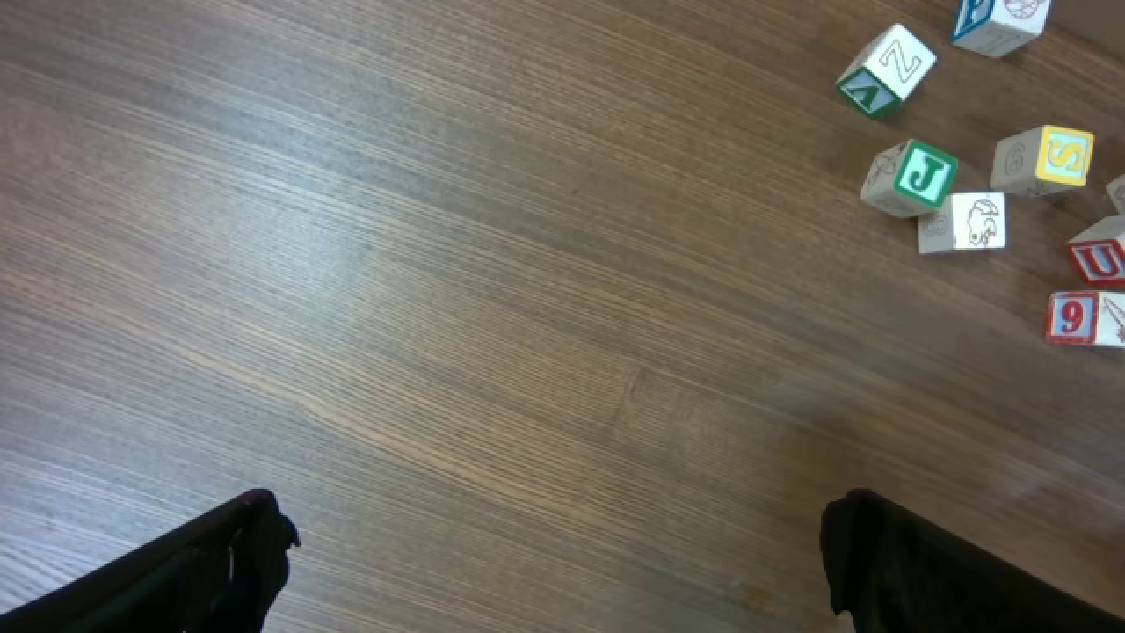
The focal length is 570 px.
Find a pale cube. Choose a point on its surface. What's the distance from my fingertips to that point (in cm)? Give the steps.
Where the fingertips would meet: at (557, 519), depth ≈ 9.5 cm
Pale cube: at (892, 64), depth ≈ 30.5 cm
Ahead = object depth - fingertip depth = 30.5 - 9.5 = 21.0 cm
Right of the fingertips ≈ 17.8 cm
Down from the fingertips ≈ -17.0 cm
Straight-line distance = √(ahead² + right² + down²) = √(21.0² + 17.8² + (-17.0)²) = 32.4 cm
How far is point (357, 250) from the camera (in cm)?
31.3
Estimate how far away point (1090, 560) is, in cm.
34.7
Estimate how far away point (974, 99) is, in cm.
34.1
